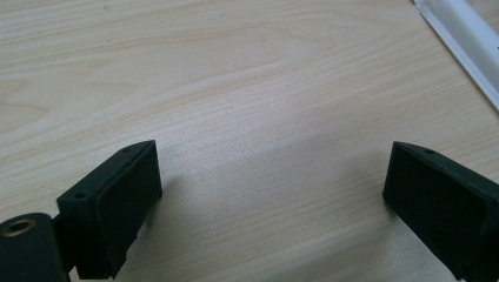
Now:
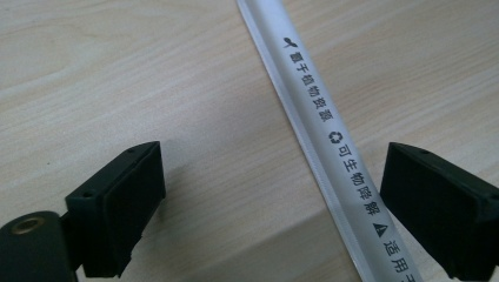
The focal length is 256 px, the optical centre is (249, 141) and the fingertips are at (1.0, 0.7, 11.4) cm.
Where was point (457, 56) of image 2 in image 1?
out of view
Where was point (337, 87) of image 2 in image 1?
out of view
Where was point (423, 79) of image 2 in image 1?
out of view
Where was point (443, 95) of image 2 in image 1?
out of view
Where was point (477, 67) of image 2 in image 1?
out of view
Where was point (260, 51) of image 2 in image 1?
[461, 60]
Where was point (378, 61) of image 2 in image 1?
out of view
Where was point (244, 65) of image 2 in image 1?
[445, 71]
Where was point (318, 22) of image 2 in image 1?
out of view
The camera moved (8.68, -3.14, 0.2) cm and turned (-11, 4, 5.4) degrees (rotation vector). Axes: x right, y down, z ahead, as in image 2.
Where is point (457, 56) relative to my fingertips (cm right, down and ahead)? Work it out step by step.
Same point in image 1: out of view, so can't triangulate
Depth by eye ≈ 12.6 cm
Right of the camera = (x - centre x) * depth / focal length = (457 - 249) * 12.6 / 256 = 10.2 cm
Down from the camera = (y - centre y) * depth / focal length = (56 - 141) * 12.6 / 256 = -4.2 cm
From the fingertips = (right, down, depth) - fingertips = (10.2, -4.2, 12.6) - (1.0, 0.7, 11.4) = (9.2, -4.9, 1.2) cm
Between the fingers? no
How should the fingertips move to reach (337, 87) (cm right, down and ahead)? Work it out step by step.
Same point in image 1: out of view, so can't triangulate
Depth by eye ≈ 11.9 cm
Right of the camera = (x - centre x) * depth / focal length = (337 - 249) * 11.9 / 256 = 4.1 cm
Down from the camera = (y - centre y) * depth / focal length = (87 - 141) * 11.9 / 256 = -2.5 cm
From the fingertips = (right, down, depth) - fingertips = (4.1, -2.5, 11.9) - (1.0, 0.7, 11.4) = (3.1, -3.2, 0.5) cm
Between the fingers? no
